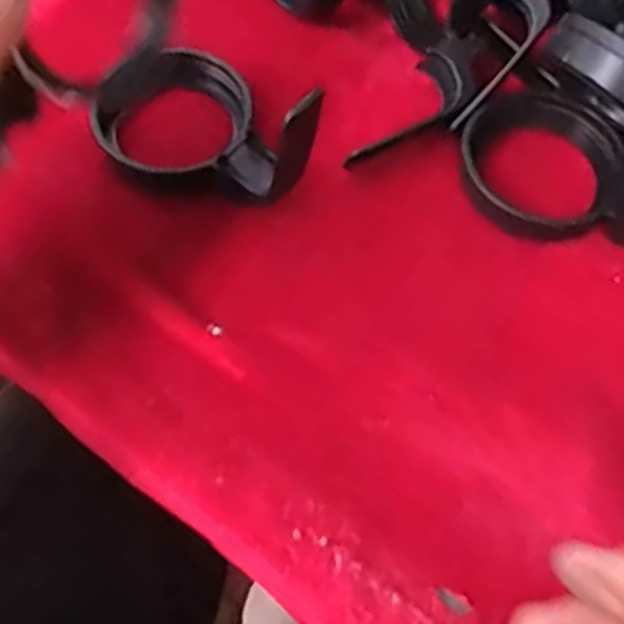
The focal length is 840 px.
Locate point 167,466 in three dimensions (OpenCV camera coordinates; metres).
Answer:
(-0.054, 0.057, 0.318)

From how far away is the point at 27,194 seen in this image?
348 mm

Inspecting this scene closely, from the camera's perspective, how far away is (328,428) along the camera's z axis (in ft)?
1.055

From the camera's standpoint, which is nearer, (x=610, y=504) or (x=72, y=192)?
(x=610, y=504)

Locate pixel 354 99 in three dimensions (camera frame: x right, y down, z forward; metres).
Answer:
(0.020, -0.103, 0.402)

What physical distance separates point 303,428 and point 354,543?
0.148ft

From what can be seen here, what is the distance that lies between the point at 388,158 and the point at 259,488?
153 mm

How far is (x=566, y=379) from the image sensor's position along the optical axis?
340 millimetres

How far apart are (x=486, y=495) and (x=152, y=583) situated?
16.9 centimetres

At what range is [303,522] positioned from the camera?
305 mm

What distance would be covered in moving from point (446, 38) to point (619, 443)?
190 mm

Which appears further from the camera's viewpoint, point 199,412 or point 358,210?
point 358,210

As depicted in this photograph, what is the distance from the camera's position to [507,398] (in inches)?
13.25

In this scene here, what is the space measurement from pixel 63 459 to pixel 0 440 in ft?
0.126

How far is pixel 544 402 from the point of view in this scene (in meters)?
0.336

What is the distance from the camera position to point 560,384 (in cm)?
34.0

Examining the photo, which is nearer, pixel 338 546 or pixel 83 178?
pixel 338 546

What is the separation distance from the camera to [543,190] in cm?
39.2

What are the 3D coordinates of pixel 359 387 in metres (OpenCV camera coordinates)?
(0.018, 0.029, 0.331)

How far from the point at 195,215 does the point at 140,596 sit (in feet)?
0.582

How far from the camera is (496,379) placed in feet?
1.112
